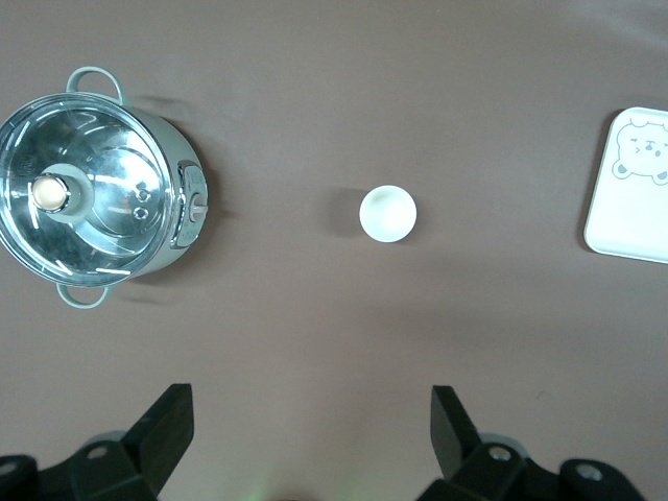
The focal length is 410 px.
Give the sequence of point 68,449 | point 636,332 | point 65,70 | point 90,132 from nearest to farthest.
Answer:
point 90,132, point 65,70, point 636,332, point 68,449

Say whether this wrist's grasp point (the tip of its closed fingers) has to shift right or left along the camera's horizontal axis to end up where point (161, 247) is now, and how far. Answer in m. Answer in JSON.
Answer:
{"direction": "left", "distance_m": 0.218}

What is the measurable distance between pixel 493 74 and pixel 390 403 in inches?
21.40

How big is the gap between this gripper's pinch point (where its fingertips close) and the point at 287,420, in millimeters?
571

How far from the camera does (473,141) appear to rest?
24.19 inches

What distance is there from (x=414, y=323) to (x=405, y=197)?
8.51 inches

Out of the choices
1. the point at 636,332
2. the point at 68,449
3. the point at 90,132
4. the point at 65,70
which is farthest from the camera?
the point at 68,449

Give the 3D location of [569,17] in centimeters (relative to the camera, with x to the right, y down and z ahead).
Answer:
(34.0, -34.8, 58.7)

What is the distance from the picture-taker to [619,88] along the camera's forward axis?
0.599 meters

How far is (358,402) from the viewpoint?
2.227ft

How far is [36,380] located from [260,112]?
59.2cm

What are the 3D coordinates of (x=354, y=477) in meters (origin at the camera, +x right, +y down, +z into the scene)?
(0.030, 0.387, 0.699)

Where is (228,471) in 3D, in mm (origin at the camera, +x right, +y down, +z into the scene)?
(-191, 378, 703)

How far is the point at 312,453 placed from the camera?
2.278ft

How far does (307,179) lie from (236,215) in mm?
126

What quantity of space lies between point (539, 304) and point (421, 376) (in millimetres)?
223

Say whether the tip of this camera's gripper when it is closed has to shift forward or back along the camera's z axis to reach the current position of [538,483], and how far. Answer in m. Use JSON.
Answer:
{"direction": "back", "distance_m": 0.063}

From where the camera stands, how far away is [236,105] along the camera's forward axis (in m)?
0.614

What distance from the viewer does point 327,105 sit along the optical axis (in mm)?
612

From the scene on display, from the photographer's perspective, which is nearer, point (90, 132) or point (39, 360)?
point (90, 132)

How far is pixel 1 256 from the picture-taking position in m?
0.656

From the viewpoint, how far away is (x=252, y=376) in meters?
0.677

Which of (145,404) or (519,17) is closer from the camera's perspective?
(519,17)

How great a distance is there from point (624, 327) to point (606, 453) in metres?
0.223

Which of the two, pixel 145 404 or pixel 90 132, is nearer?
pixel 90 132

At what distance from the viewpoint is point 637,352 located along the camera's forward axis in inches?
25.83

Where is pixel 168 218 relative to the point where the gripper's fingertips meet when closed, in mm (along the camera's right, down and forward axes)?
(-202, -108, 344)
